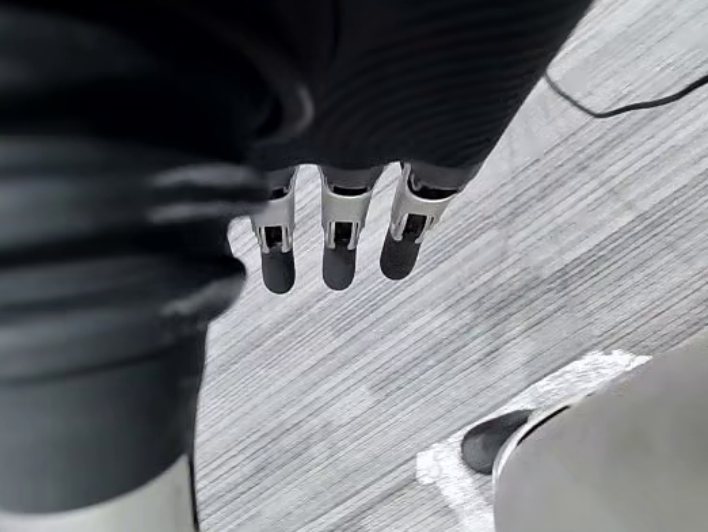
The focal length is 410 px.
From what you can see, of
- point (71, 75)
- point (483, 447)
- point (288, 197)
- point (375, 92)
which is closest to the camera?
point (71, 75)

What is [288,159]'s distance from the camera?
7.3 cm

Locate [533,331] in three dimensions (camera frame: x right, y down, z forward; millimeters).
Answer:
(223, 84, 535)

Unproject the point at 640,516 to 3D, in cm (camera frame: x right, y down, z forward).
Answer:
(9.4, 8.3, 13.8)

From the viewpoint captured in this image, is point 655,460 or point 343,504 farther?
point 343,504

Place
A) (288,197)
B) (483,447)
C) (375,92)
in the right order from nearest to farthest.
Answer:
(375,92) < (288,197) < (483,447)

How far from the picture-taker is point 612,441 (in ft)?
0.552

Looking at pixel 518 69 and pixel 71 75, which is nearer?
pixel 71 75

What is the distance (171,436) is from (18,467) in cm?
1.9

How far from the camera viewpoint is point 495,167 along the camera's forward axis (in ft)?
1.938

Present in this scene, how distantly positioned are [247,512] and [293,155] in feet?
2.053

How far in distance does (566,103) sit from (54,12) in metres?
0.661

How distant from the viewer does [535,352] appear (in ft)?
1.738

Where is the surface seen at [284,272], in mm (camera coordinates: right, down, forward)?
(-29, 3, 168)

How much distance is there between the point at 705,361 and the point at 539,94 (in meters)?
0.528

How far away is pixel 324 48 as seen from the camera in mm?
54

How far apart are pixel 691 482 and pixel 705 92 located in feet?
1.986

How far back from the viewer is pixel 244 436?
583 millimetres

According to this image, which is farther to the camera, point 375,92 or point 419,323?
point 419,323

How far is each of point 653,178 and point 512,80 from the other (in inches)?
23.35

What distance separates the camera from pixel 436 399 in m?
0.539

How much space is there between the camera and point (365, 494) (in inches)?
20.78

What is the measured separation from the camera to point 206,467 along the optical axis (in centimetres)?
58.5
